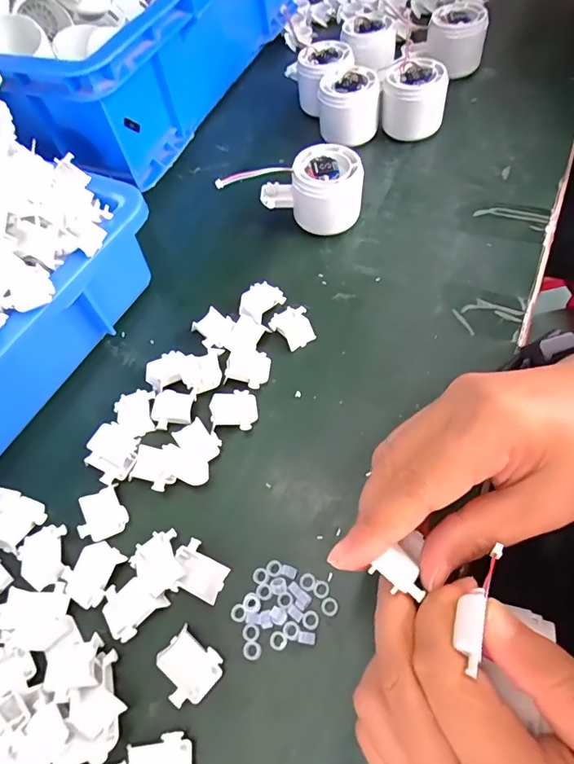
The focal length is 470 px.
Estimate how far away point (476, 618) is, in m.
0.17
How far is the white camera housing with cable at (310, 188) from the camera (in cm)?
39.9
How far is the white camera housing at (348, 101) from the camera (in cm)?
45.8
